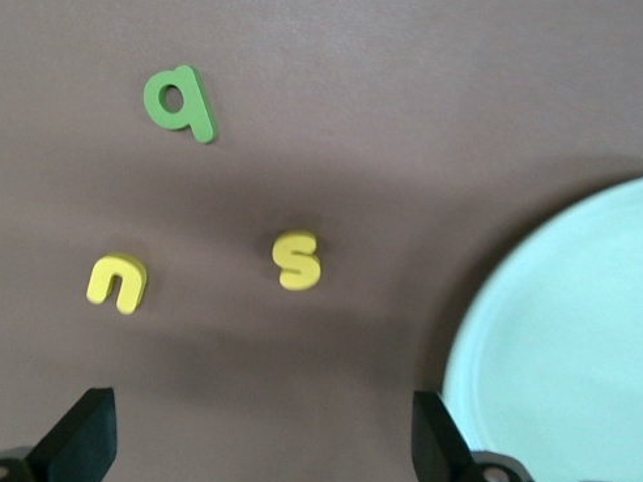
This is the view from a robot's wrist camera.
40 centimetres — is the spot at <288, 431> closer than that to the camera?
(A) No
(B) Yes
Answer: (B) Yes
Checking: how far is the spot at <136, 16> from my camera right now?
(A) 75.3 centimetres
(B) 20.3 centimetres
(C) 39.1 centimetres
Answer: (B) 20.3 centimetres
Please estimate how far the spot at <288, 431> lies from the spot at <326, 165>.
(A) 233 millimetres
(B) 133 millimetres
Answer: (B) 133 millimetres
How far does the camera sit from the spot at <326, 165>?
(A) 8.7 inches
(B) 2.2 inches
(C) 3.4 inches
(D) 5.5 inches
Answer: (A) 8.7 inches
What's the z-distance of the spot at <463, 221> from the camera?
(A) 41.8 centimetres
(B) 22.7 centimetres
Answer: (B) 22.7 centimetres
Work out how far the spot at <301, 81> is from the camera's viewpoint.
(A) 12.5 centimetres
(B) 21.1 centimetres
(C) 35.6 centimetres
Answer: (B) 21.1 centimetres
